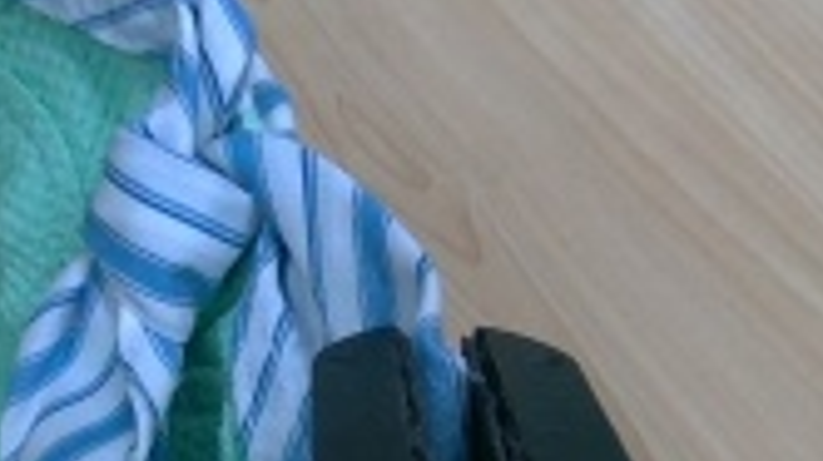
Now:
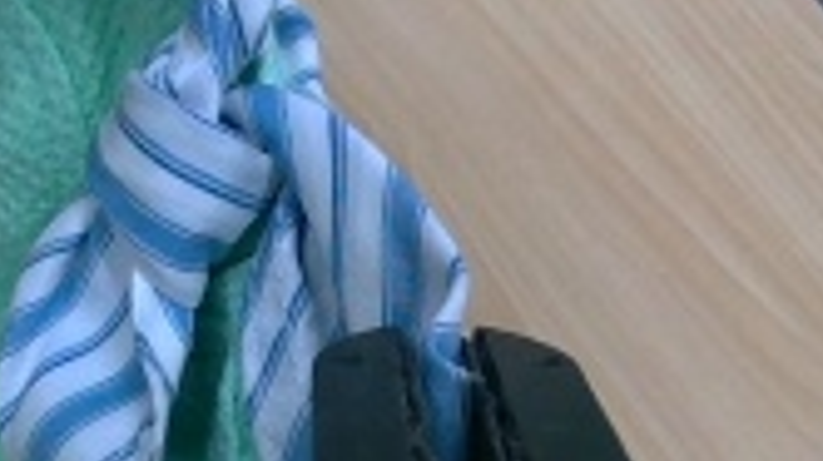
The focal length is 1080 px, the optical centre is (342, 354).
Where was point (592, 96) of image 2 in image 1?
[652, 127]
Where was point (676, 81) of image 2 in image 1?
[739, 105]
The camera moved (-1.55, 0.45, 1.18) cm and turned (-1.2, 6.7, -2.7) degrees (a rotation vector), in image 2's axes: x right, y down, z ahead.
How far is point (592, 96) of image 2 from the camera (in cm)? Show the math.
Match in image 1: (652, 127)
Lens distortion: small
Corrected for the turn = (652, 127) rotated by (1.2, -6.7, 2.7) degrees = (531, 121)
Parallax in x = 531 - 592 = -61 px
Pixels from centre = 531 - 342 = 189 px
Depth = (focal length * move right - pixels from centre * move ahead) / parallax = (1080 * (-1.55) - 189 * 1.18) / (-61) = (-1674 - 223.02) / (-61) = -1897.02 / (-61) = 31.1 cm
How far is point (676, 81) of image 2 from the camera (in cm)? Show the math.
Match in image 1: (739, 105)
Lens distortion: small
Corrected for the turn = (739, 105) rotated by (1.2, -6.7, 2.7) degrees = (614, 106)
Parallax in x = 614 - 676 = -62 px
Pixels from centre = 614 - 342 = 272 px
Depth = (focal length * move right - pixels from centre * move ahead) / parallax = (1080 * (-1.55) - 272 * 1.18) / (-62) = (-1674 - 320.96) / (-62) = -1994.96 / (-62) = 32.2 cm
